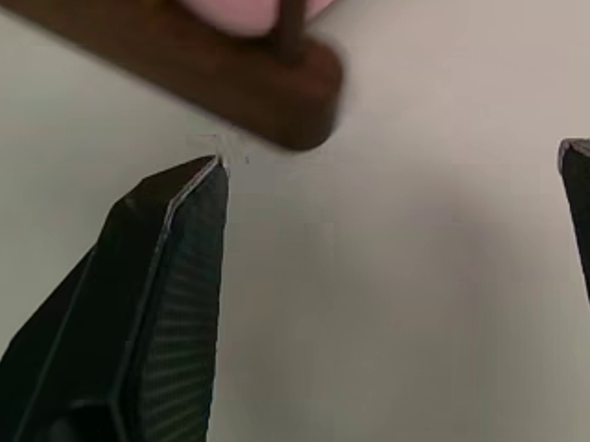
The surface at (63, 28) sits 0.185 metres from the camera.
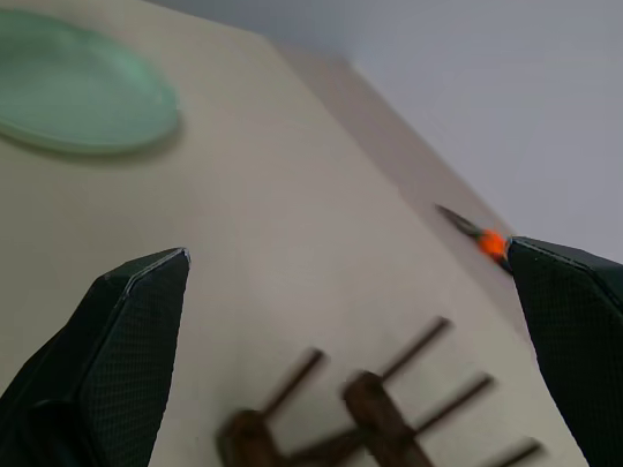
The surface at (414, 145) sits 0.724 metres from the camera.
